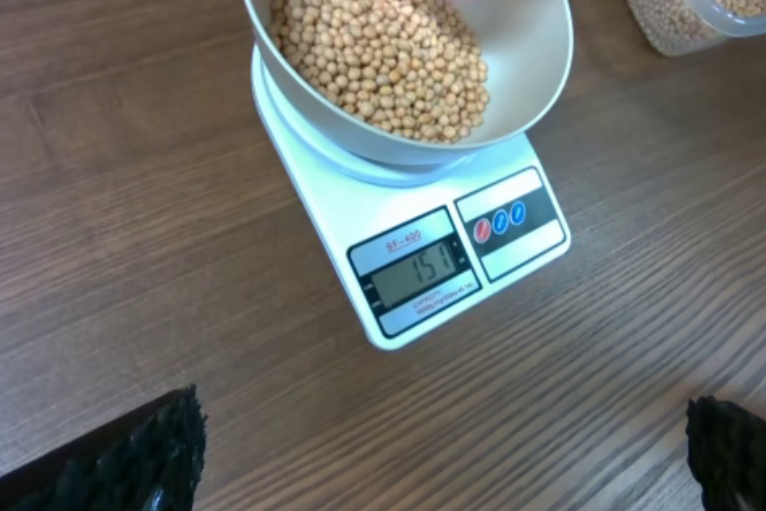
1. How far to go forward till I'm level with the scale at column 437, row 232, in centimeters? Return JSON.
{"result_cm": 21}
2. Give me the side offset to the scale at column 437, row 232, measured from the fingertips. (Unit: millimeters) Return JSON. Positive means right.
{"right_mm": -12}
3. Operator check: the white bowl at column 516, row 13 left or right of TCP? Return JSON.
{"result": "right"}
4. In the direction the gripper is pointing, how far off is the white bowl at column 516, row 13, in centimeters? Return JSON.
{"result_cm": 26}
